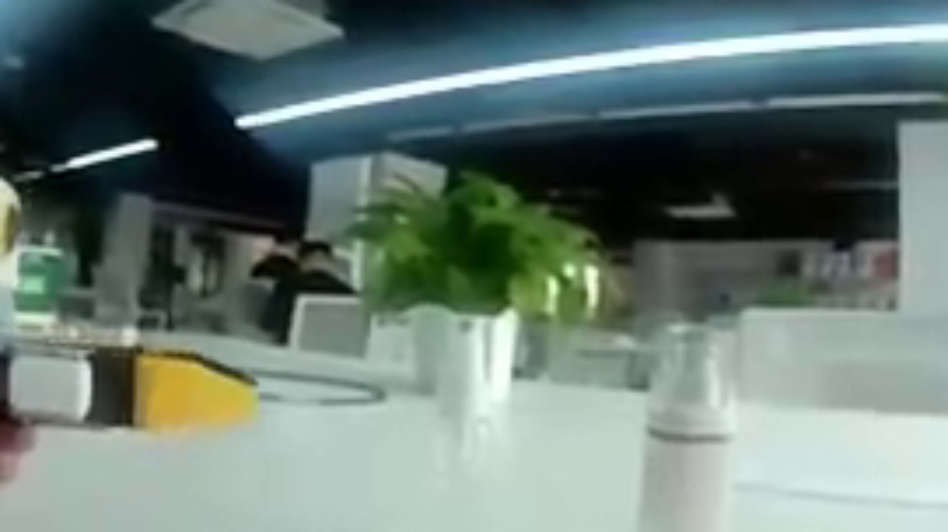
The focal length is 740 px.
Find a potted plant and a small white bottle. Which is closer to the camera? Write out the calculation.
Potted plant: at (474, 260), depth ≈ 97.7 cm
Small white bottle: at (690, 393), depth ≈ 27.2 cm
Compare the depths: 27.2 < 97.7
Closer: small white bottle
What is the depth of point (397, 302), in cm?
98.0
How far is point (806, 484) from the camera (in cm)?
54.8
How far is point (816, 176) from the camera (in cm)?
553.7
